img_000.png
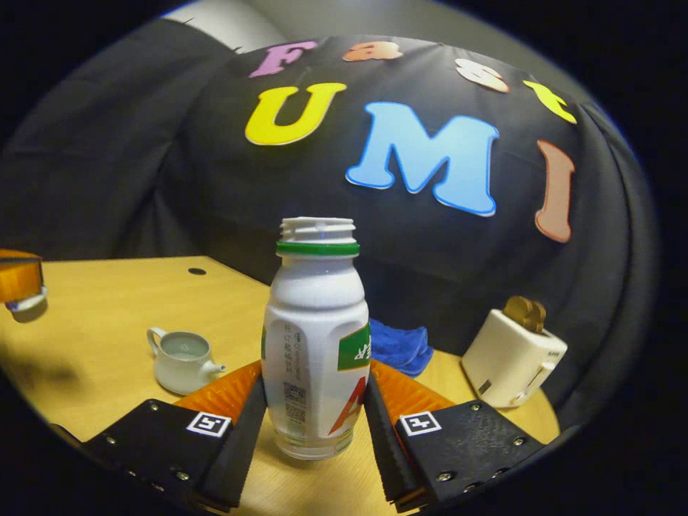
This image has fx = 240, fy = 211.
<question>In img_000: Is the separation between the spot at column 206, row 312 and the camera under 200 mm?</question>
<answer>No.</answer>
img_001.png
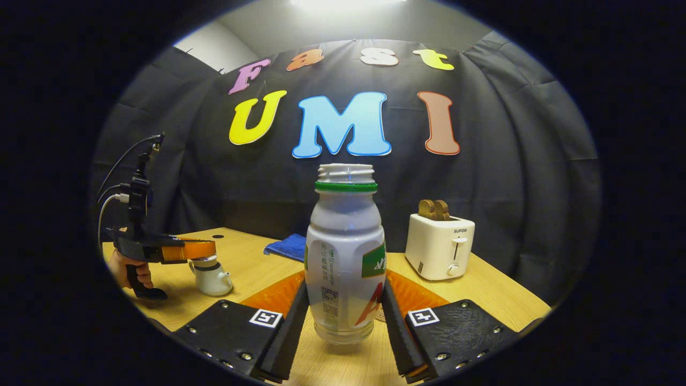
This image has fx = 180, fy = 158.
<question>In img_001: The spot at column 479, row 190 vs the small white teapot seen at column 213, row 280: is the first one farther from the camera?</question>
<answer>Yes.</answer>
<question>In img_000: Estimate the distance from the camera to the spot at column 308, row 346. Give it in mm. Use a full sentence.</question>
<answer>From the lens, the spot at column 308, row 346 is about 78 mm away.</answer>
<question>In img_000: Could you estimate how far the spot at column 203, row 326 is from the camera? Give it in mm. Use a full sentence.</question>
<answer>The spot at column 203, row 326 appears at a camera distance of 329 mm.</answer>
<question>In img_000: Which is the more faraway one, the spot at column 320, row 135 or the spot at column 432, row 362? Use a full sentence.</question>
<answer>Between the spot at column 320, row 135 and the spot at column 432, row 362, the one lying at greater depth is the spot at column 320, row 135.</answer>
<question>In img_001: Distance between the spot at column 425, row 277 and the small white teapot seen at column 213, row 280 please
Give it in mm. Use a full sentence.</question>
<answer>A straight line from the spot at column 425, row 277 to the small white teapot seen at column 213, row 280 would be 444 mm long.</answer>
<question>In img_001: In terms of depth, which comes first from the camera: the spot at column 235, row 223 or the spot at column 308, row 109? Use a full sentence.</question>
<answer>Depth-wise, of the spot at column 235, row 223 and the spot at column 308, row 109, the nearer is the spot at column 308, row 109.</answer>
